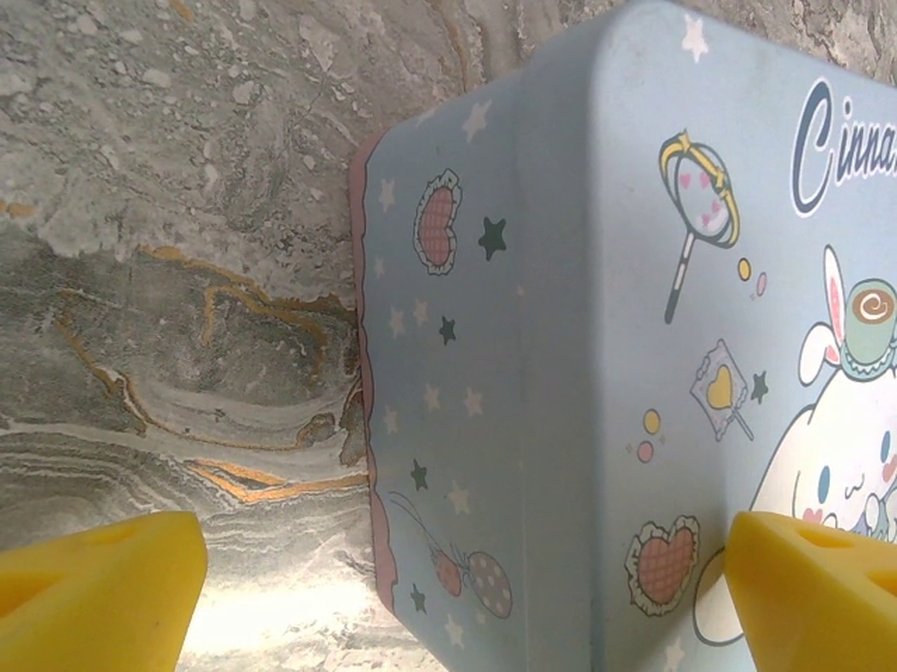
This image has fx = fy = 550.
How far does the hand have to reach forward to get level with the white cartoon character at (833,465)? 0.025 m
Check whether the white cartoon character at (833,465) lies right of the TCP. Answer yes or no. yes
